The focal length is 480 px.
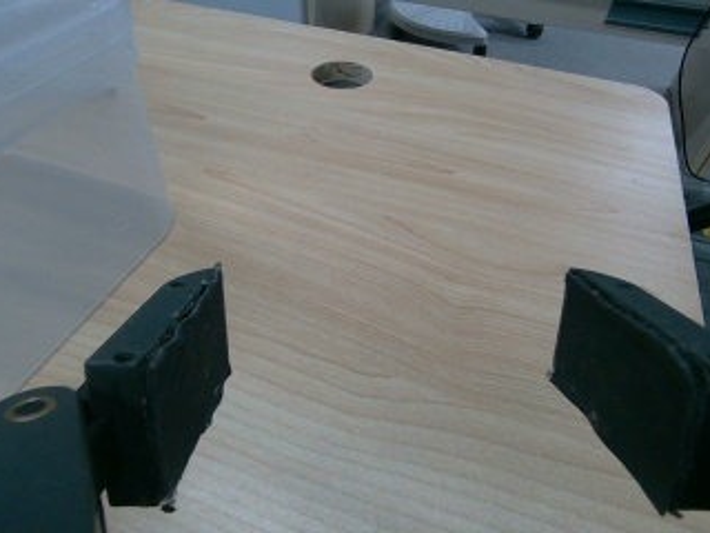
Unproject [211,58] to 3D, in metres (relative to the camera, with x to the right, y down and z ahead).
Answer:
(-0.121, -0.176, 0.405)

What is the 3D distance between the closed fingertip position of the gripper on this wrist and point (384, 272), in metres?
0.13

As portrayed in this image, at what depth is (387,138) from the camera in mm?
327

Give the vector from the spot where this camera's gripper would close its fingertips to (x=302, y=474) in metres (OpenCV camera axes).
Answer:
(-0.026, 0.068, 0.059)

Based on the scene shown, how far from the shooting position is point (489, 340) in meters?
0.21

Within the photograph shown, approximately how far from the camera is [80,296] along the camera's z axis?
0.21m

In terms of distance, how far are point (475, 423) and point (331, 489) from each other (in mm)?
61

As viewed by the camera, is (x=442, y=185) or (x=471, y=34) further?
(x=471, y=34)

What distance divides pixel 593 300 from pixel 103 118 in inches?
7.40

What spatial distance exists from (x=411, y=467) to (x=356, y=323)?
2.66 inches

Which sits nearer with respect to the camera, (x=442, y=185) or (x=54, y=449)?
(x=54, y=449)

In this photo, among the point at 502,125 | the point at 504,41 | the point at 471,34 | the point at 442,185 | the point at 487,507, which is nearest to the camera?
the point at 487,507

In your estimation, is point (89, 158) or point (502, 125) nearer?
point (89, 158)

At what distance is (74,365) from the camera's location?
0.20 m

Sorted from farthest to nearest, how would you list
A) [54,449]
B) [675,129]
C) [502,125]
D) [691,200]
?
[675,129], [691,200], [502,125], [54,449]

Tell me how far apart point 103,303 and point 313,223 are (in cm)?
11.1

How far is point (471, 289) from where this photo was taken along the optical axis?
23.5 cm

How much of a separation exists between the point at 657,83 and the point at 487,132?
1.77 m

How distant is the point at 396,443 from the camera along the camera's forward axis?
0.18m

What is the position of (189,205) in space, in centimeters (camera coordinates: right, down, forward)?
(-9.3, -3.4, 27.1)

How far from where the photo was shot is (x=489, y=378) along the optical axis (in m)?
0.20

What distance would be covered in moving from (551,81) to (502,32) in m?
1.85

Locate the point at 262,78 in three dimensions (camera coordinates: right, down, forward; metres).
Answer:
(-0.073, -0.149, 0.381)

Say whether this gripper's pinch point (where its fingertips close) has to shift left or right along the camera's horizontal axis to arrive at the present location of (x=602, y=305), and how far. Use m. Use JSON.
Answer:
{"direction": "right", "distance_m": 0.035}

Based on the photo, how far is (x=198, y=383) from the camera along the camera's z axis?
82 mm

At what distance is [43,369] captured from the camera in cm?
19.6

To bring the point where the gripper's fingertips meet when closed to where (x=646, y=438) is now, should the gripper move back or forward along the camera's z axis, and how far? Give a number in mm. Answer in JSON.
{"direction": "back", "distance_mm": 39}
